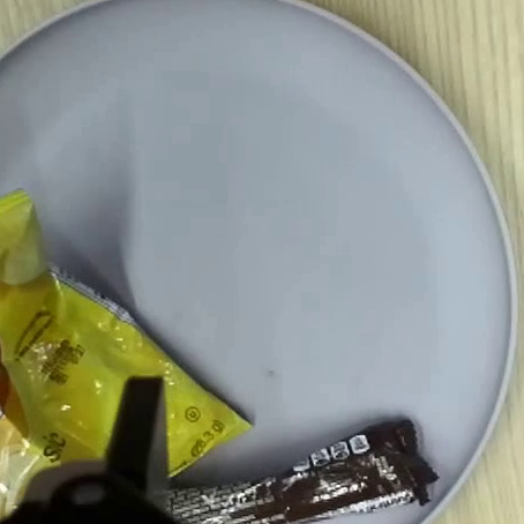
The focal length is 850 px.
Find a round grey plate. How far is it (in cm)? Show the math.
Location: (234, 150)
Opposite edges: (34, 31), (482, 446)
Size in pixels = sqrt((482 - 34)^2 + (446 - 31)^2) = 611 px
Actual size: about 25.7 cm
Distance from the camera = focal length * actual size / size in pixels = 850 * 25.7 / 611 = 35.8 cm
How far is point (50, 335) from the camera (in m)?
0.35
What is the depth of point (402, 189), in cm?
34.3
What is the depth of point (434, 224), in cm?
34.2
